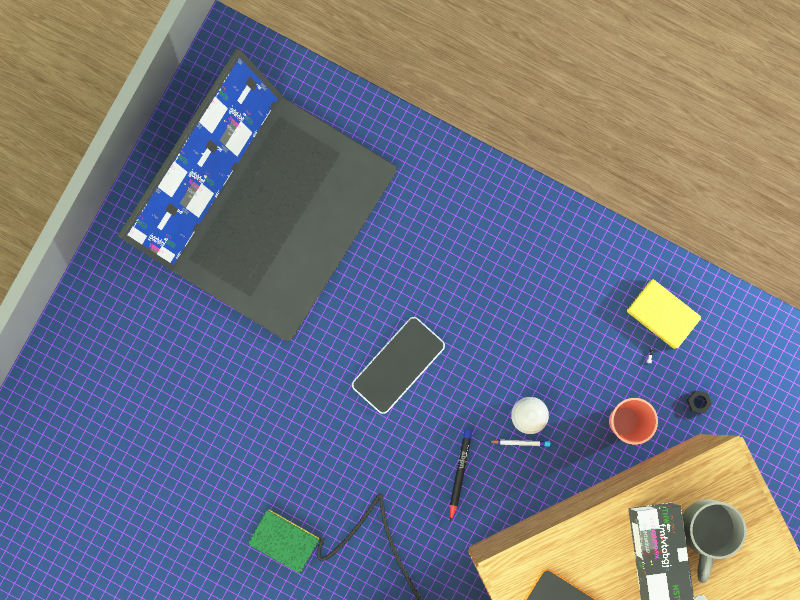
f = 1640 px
[request] how far the cup located at 634,421 from the phone located at 398,365
[reply] 0.37 metres.
[request] Measure the pencil located at 521,442 to the marker located at 460,471, straight line.
[reply] 0.10 metres.
[request] How much distance lies between the surface at 286,25 and the surface at 267,114, point to point?
[reply] 0.98 metres.
[request] Which is at a greater distance from the camera, the surface at 651,88 or the cup located at 634,421?
[reply] The surface at 651,88.
[request] Find which of the surface at 286,25 and the marker located at 460,471 lies farther from the camera.
[reply] The surface at 286,25.
